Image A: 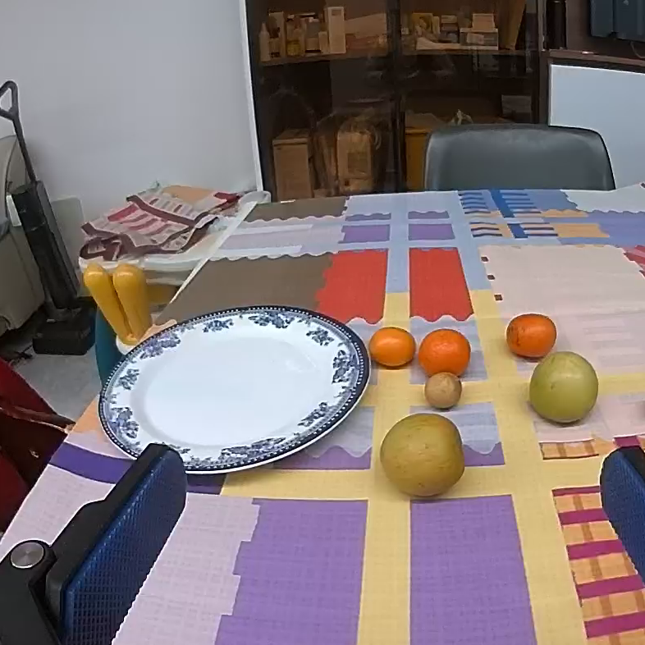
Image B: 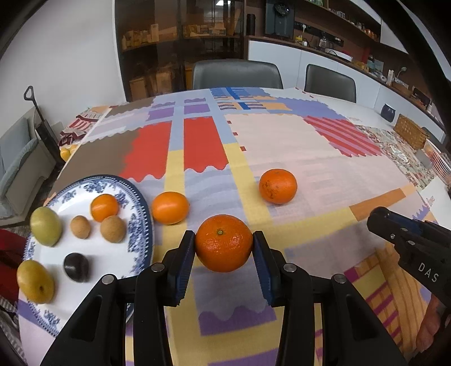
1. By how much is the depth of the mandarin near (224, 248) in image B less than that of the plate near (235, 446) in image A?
214 millimeters
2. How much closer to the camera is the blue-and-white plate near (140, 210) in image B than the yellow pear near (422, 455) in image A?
103 millimeters
